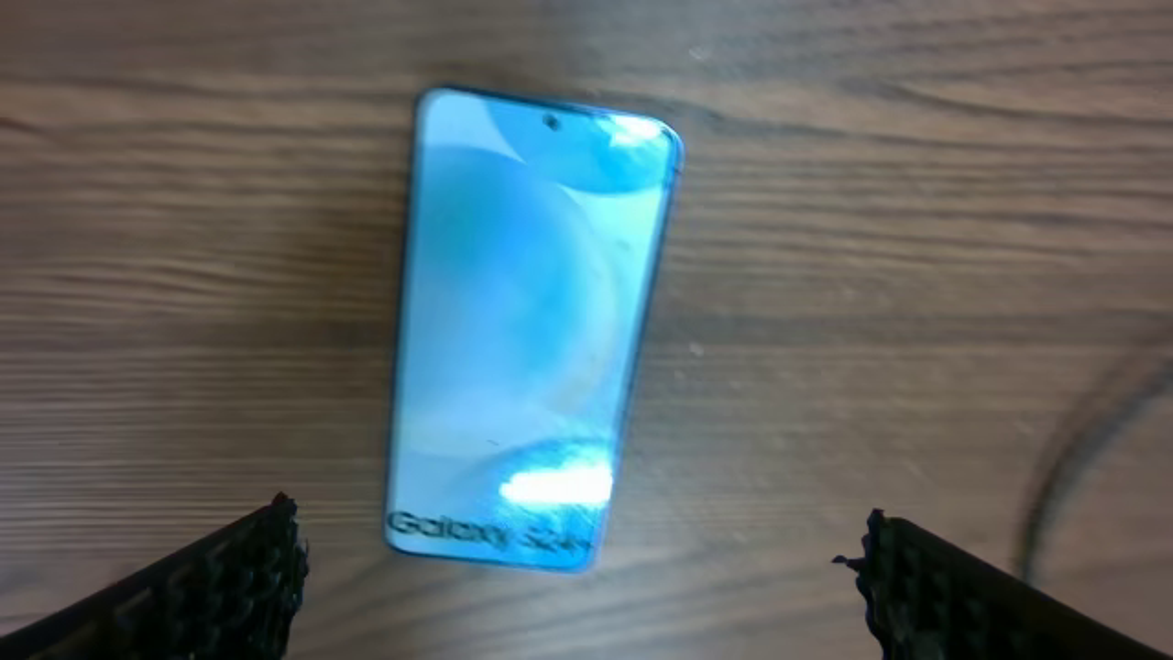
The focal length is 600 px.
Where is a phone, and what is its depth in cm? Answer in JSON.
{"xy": [543, 175], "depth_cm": 17.1}
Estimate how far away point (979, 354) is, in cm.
20.7
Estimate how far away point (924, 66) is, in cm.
17.5
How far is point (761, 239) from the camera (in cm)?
18.9
